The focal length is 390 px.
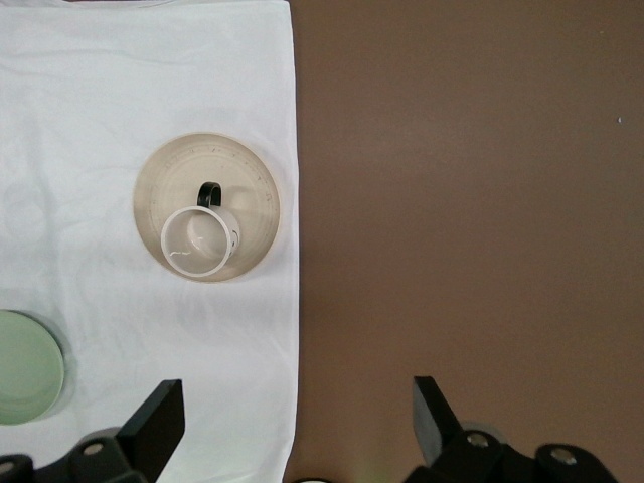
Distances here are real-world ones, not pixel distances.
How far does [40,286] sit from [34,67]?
1.124 ft

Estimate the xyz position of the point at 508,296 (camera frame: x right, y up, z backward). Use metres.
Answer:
(0.289, -0.084, -0.608)

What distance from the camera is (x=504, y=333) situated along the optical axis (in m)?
0.616

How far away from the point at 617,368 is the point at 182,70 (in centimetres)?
82.3

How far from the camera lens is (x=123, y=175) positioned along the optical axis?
60.6cm

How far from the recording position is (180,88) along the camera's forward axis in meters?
0.584

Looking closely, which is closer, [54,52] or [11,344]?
[54,52]

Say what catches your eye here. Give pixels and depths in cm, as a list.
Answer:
- plate [160, 187]: 60.0 cm

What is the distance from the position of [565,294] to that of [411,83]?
15.87 inches

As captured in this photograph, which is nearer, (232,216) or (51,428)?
(232,216)

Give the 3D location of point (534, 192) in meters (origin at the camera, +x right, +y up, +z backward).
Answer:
(0.318, 0.076, -0.584)

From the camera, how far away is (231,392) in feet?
2.120

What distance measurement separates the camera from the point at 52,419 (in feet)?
2.188

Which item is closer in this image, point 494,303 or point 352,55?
point 352,55

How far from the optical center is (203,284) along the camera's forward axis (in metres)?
0.622

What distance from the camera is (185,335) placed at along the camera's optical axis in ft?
2.086

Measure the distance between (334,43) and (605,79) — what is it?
0.396 meters

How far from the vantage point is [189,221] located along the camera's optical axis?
23.63 inches
